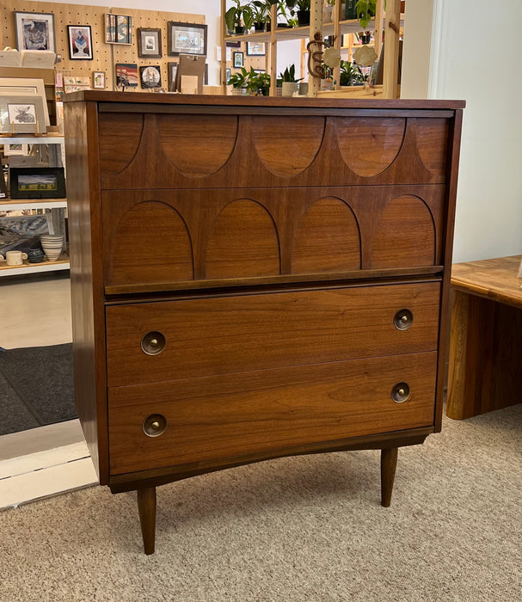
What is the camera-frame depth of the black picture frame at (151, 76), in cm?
824.2
